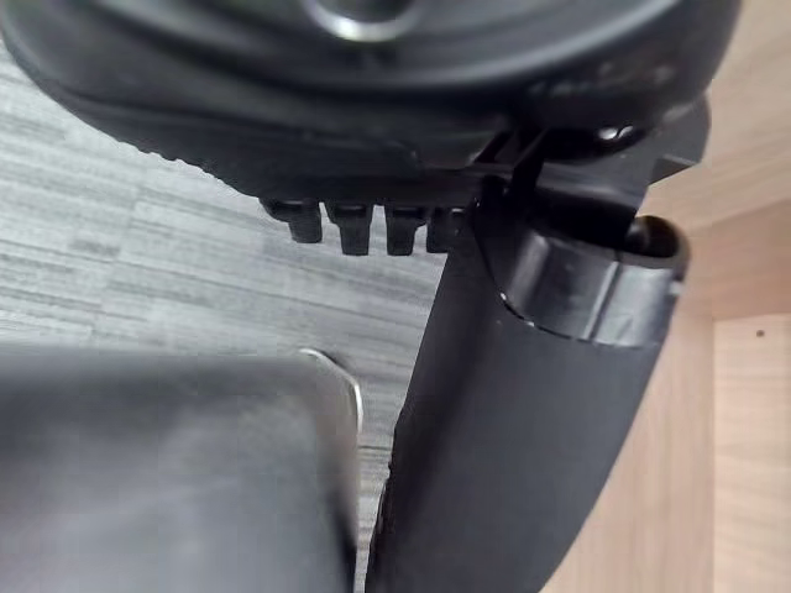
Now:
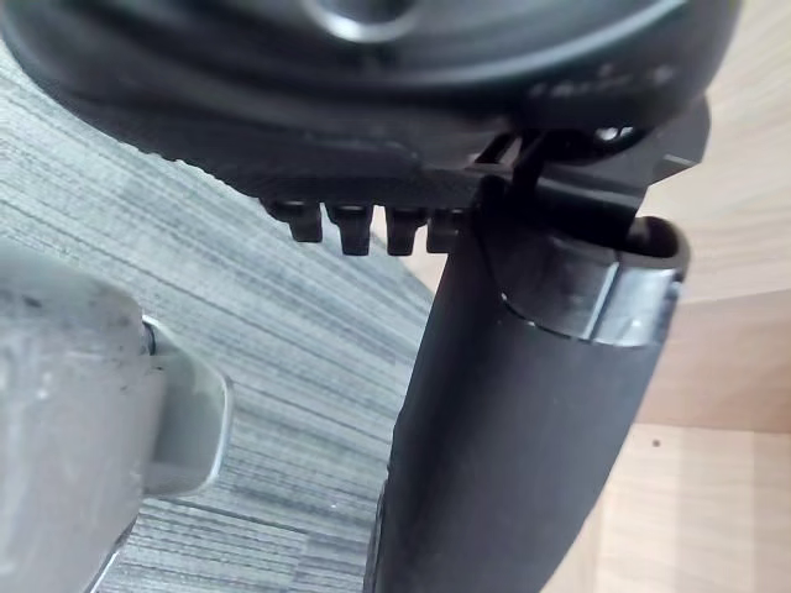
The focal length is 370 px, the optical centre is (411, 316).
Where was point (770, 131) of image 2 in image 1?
[753, 67]
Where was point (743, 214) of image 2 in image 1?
[756, 131]
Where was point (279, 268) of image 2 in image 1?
[377, 268]
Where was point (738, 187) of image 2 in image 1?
[743, 112]
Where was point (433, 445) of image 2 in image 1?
on the gripper
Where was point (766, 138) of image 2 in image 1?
[753, 72]
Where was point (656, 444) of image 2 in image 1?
[760, 334]
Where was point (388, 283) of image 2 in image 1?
hidden
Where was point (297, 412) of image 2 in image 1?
hidden
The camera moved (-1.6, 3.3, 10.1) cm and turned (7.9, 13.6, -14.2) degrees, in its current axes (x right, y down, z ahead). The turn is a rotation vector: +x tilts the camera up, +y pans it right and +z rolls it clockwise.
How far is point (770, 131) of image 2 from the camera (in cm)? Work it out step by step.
Match in image 1: (753, 67)
Lens distortion: small
Corrected for the turn = (753, 67) rotated by (-7.9, -13.6, 14.2) degrees = (636, 228)
Shift in x = 636 - 770 = -134 px
Pixels from centre = 636 - 411 = 225 px
Depth = (focal length * move right - pixels from centre * move ahead) / shift = (370 * (-1.6) - 225 * 10.1) / (-134) = (-592 - 2272.5) / (-134) = -2864.5 / (-134) = 21.4 cm
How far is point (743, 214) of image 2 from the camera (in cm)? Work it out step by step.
Match in image 1: (756, 131)
Lens distortion: small
Corrected for the turn = (756, 131) rotated by (-7.9, -13.6, 14.2) degrees = (632, 276)
Shift in x = 632 - 743 = -111 px
Pixels from centre = 632 - 411 = 221 px
Depth = (focal length * move right - pixels from centre * move ahead) / shift = (370 * (-1.6) - 221 * 10.1) / (-111) = (-592 - 2232.1) / (-111) = -2824.1 / (-111) = 25.4 cm
